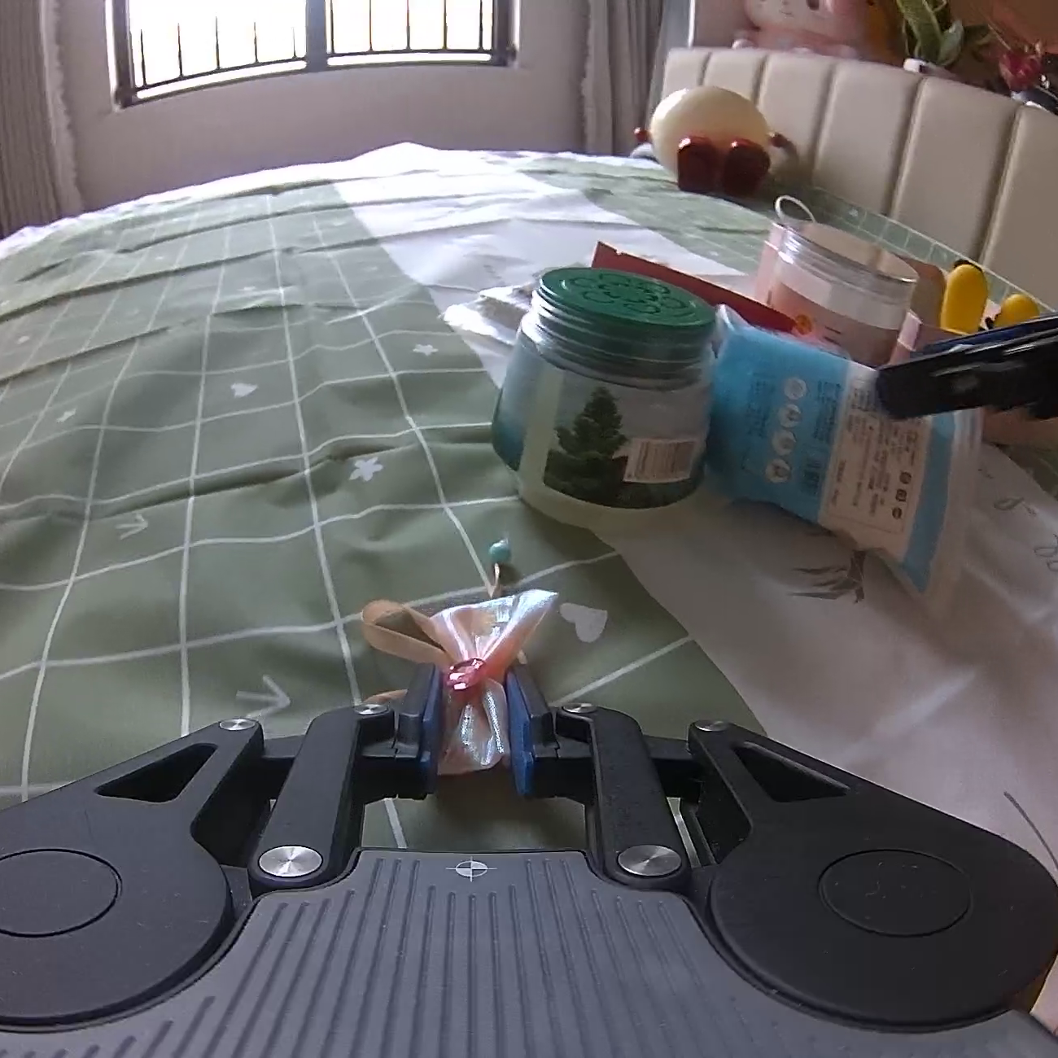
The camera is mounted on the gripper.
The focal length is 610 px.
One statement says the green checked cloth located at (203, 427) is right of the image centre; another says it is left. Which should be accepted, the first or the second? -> the second
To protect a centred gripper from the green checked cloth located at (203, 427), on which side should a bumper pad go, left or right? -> left
